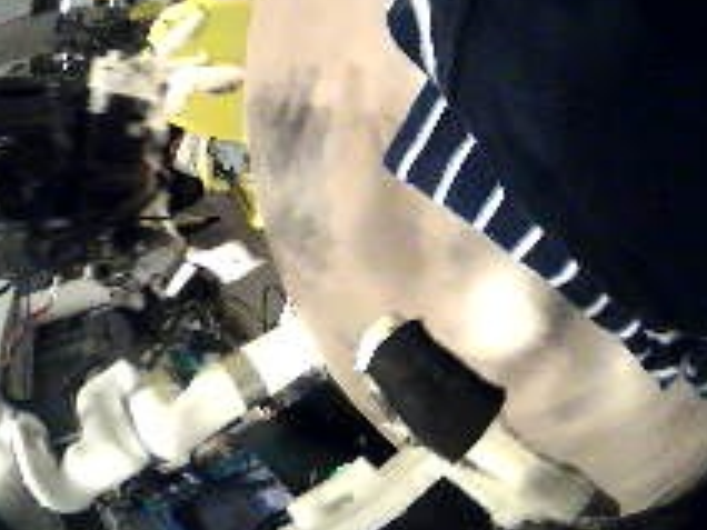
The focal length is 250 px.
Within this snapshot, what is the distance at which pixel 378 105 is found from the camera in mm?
155

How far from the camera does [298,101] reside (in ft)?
0.66

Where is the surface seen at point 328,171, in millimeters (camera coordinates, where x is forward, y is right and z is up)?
(211, -22, 82)

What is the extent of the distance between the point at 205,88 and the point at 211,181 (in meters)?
1.37

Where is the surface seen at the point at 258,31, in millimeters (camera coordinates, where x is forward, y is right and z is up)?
(199, -113, 266)

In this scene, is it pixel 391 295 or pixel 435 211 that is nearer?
pixel 435 211

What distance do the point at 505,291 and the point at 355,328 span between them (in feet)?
0.52

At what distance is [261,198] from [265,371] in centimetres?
26.0

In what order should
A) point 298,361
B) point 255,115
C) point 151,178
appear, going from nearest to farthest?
point 151,178
point 255,115
point 298,361

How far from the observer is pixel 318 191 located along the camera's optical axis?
228 mm

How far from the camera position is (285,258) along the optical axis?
12.34 inches

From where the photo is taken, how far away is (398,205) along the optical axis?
0.587ft

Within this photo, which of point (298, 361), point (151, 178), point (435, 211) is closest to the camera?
point (151, 178)

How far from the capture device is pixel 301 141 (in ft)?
0.72

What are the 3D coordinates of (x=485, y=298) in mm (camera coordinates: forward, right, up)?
(163, 89, -26)

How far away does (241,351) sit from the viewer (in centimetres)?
37.9

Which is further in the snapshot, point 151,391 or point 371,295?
point 151,391

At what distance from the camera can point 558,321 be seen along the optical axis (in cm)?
13.4

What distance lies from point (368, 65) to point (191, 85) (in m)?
0.12

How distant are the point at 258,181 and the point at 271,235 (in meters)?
0.07

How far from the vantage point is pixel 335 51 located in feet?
0.51

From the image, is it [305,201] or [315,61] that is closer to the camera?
[315,61]

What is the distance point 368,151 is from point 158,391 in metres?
0.40
